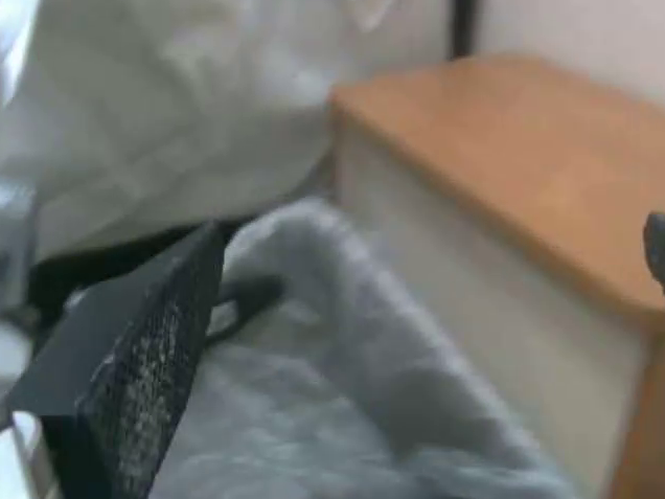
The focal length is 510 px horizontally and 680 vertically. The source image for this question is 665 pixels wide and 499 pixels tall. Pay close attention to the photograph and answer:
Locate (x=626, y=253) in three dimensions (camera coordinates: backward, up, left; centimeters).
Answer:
(-33.0, -0.2, -20.4)

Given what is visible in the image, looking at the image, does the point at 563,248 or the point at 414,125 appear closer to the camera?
the point at 563,248

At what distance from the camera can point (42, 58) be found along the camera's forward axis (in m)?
0.33

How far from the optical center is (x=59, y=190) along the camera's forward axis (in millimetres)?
389

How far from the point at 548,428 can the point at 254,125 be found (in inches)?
15.84

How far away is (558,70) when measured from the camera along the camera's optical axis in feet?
2.16

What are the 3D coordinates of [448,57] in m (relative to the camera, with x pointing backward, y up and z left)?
(-0.784, 0.230, -0.185)

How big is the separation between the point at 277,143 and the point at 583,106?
0.37m

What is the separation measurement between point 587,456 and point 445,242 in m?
0.18

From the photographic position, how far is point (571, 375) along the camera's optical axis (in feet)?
1.21

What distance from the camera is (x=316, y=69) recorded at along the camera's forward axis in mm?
637

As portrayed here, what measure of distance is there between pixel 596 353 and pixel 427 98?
297 mm

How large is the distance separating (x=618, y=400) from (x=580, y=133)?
0.23m

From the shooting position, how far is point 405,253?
20.46 inches

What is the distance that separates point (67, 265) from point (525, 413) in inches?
15.33

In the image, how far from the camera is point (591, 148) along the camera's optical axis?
46.5 centimetres

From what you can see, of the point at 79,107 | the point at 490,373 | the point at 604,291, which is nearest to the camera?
the point at 604,291

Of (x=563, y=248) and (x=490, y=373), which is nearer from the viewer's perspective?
(x=563, y=248)

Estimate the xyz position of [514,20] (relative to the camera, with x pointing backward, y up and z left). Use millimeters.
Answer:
(-718, 256, -272)

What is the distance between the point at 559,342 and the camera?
0.37 metres

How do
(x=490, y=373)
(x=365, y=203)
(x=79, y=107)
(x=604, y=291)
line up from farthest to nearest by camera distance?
1. (x=365, y=203)
2. (x=490, y=373)
3. (x=79, y=107)
4. (x=604, y=291)

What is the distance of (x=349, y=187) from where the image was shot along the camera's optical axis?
59.0cm

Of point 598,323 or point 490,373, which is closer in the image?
point 598,323
